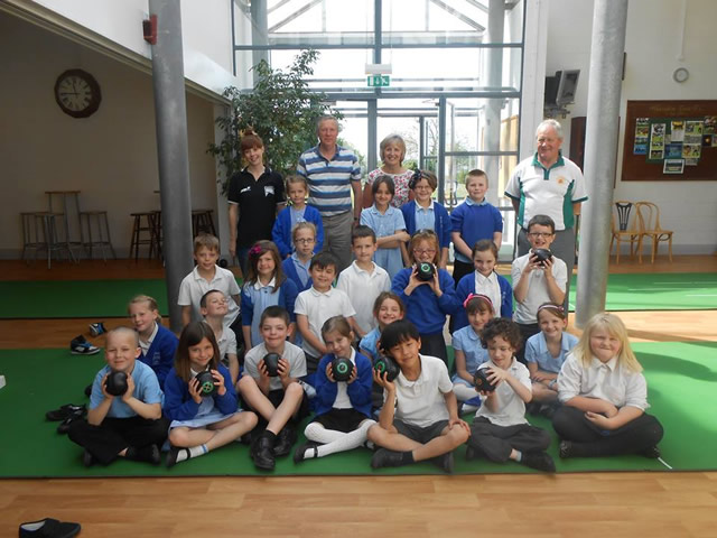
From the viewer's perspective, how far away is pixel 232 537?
231 cm

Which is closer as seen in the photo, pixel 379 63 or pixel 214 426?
pixel 214 426

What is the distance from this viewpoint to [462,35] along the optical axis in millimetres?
7934

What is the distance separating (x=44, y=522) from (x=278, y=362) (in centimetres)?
116

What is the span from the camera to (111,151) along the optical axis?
28.1 ft

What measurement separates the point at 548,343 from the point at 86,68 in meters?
7.45

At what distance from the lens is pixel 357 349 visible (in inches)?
141

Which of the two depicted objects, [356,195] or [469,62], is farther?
[469,62]

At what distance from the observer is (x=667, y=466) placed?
280 cm

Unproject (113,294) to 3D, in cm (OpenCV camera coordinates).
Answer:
(-252, 26, 641)

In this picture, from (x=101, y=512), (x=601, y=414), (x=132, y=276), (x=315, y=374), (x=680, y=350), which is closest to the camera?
(x=101, y=512)

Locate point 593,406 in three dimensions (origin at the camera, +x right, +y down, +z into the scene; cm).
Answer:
(110, 65, 293)

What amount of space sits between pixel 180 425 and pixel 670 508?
214 centimetres

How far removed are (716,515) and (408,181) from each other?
2.73m

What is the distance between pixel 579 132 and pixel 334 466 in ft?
22.1

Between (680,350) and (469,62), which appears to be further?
(469,62)

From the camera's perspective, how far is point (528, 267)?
3691 mm

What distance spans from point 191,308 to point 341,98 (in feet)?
15.8

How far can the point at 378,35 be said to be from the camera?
7.92 m

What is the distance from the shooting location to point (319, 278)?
11.6ft

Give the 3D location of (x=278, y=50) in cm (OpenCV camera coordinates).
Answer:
(-104, -282, 805)

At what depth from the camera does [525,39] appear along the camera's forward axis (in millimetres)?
7777

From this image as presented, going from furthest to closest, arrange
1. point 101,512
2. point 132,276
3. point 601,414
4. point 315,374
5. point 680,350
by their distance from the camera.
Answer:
point 132,276 > point 680,350 > point 315,374 > point 601,414 > point 101,512
